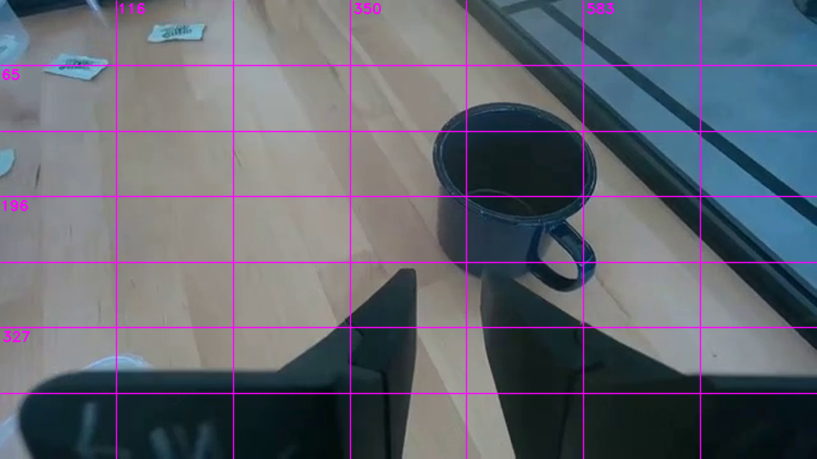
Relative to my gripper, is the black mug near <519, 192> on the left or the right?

right

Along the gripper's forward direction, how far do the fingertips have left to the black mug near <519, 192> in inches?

9.1

